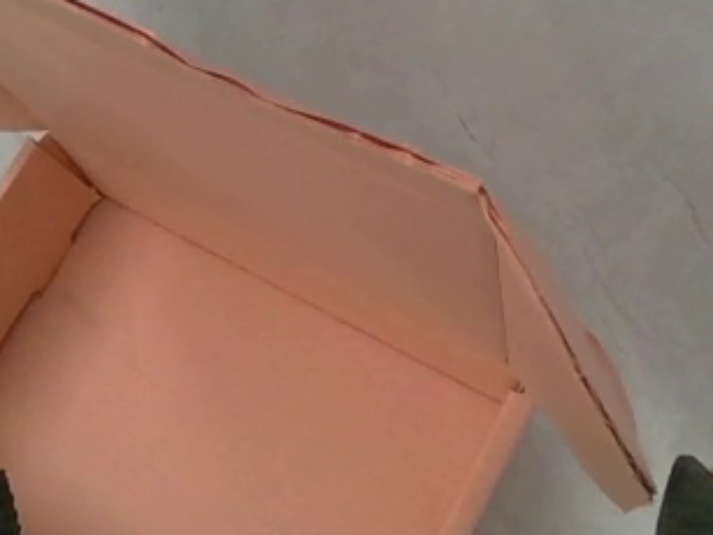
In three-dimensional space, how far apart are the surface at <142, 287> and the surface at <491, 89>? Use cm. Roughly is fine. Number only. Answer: 12
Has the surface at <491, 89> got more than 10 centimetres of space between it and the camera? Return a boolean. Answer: true
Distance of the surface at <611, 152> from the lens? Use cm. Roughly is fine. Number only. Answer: 27
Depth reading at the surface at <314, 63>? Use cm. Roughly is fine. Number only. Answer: 29
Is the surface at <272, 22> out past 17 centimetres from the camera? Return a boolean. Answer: true
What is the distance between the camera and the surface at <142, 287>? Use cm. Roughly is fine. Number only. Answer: 28
